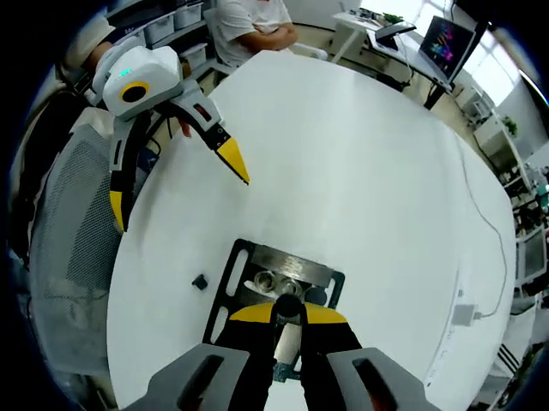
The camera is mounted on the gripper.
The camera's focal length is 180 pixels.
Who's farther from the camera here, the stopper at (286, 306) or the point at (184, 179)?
The point at (184, 179).

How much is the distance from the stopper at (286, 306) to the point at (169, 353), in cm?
Around 20.4 centimeters.

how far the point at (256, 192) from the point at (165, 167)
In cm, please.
Around 15.4 centimeters.

